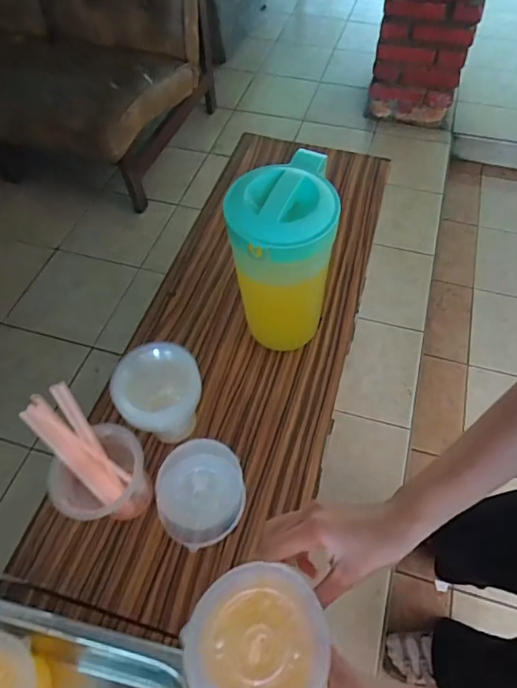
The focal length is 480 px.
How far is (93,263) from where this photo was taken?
1.504 meters

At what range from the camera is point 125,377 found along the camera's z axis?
0.524 meters

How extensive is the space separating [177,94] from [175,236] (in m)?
0.485

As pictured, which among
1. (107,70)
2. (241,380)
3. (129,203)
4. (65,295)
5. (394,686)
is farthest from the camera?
(129,203)

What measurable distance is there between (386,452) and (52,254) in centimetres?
114.0

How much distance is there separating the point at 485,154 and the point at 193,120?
44.11 inches

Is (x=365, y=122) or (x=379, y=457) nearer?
(x=379, y=457)

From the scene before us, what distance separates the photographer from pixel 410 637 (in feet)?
3.470

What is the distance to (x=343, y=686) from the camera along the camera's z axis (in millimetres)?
329

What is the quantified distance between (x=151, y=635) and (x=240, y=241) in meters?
0.403

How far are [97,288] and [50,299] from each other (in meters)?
0.132

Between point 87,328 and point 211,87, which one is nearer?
point 87,328

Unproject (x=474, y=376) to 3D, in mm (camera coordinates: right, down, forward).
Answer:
(625, 92, 1367)

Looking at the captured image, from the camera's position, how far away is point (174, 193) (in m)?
1.622

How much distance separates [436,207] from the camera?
1.590m

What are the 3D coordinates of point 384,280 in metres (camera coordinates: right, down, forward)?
(0.380, -0.194, 1.419)

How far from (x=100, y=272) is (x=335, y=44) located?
149.7cm

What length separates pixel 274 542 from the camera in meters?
0.380

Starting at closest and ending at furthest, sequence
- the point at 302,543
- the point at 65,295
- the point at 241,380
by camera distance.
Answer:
the point at 302,543 → the point at 241,380 → the point at 65,295

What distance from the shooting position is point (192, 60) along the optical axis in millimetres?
1560

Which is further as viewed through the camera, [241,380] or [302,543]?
[241,380]

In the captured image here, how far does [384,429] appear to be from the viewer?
120.5 centimetres

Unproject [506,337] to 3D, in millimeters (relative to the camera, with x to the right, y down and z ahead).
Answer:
(752, -20, 1419)
